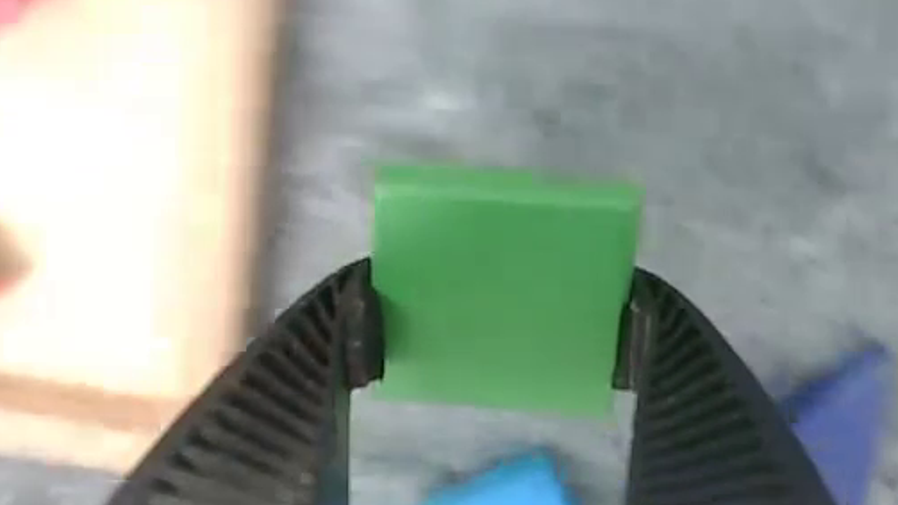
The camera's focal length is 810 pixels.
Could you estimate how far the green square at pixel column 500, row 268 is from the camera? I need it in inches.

Roughly 4.7 inches.

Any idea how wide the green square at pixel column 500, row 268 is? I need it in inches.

Something like 1.5 inches.

